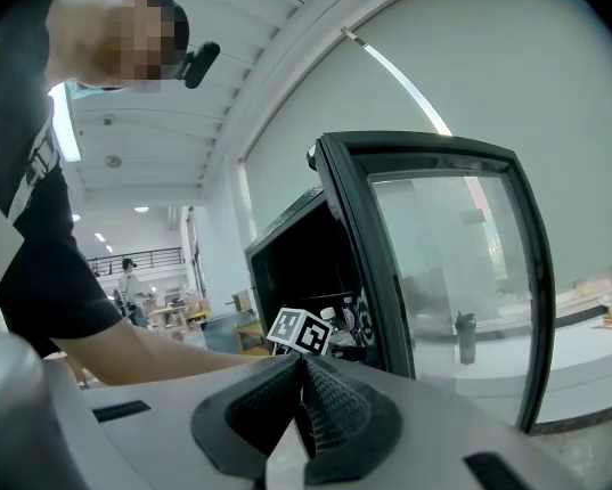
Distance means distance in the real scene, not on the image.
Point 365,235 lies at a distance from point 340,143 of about 3.7 in.
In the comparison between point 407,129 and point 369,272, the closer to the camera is point 369,272.
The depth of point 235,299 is 72.0 in.
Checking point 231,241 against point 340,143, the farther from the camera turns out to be point 231,241.
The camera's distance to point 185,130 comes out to 68.0 in.
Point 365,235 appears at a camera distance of 5.5 in.
